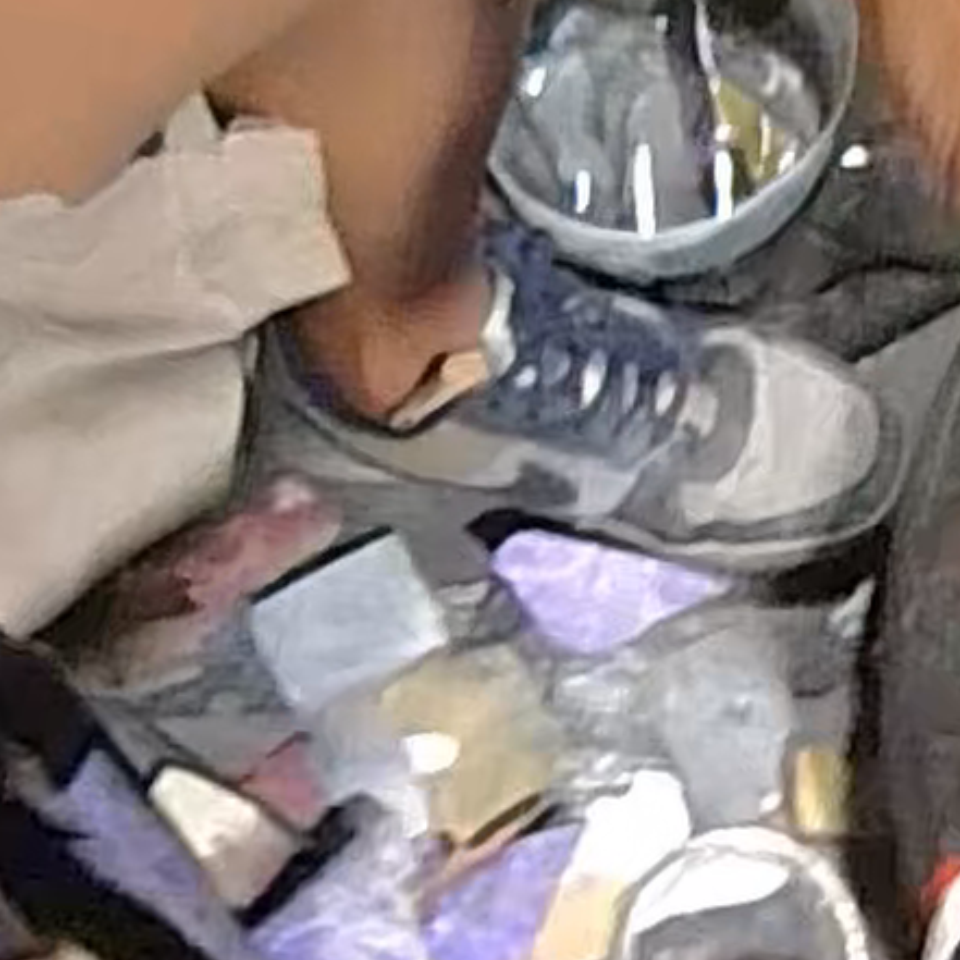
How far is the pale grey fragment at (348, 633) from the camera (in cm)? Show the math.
Endpoints: (263, 666), (426, 579)
True size ≈ 7.7 cm
Size in the image = √((426 − 263)² + (666 − 579)²) = 185 px
Focal length ≈ 1750 px
Distance = focal length × true size / size in the image = 1750 × 7.7 / 185 = 72.8 cm
